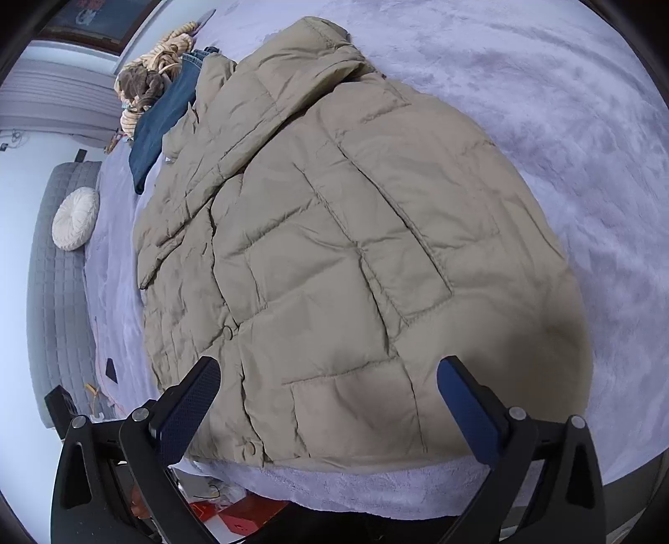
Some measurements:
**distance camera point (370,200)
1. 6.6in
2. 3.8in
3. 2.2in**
1

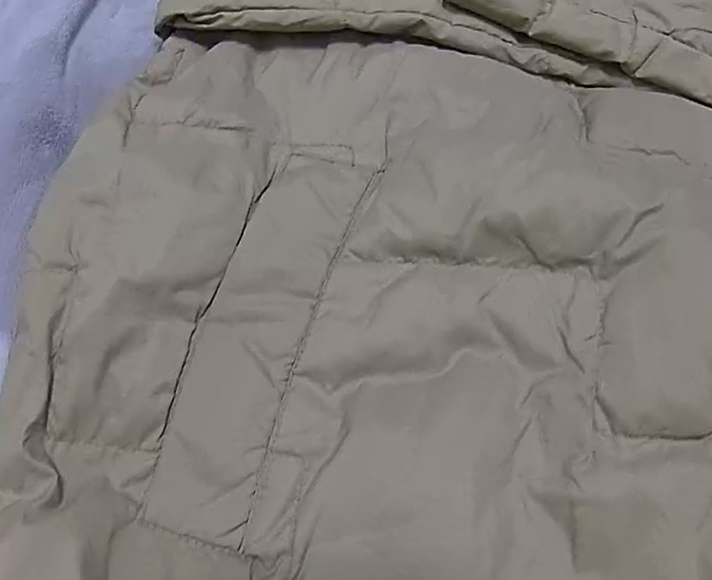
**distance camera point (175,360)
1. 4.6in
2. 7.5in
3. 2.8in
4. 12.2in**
2

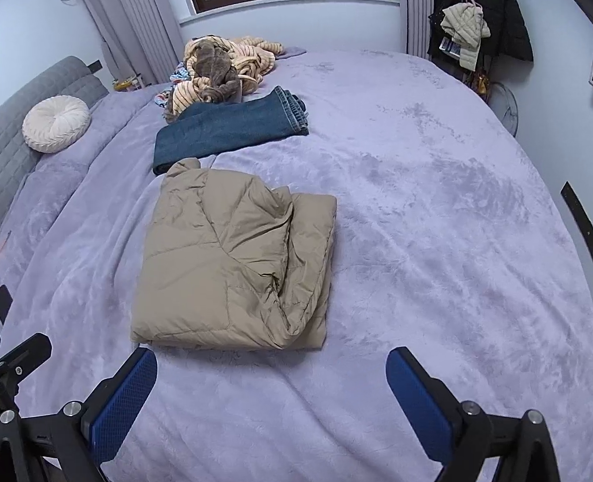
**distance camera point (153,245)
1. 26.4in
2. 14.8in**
2

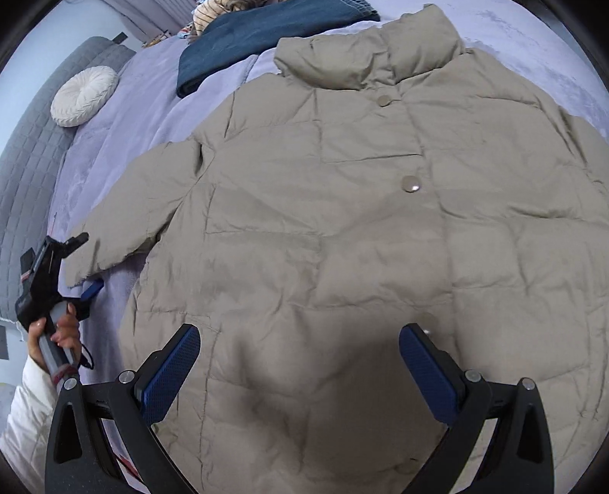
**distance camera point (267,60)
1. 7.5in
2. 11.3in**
2

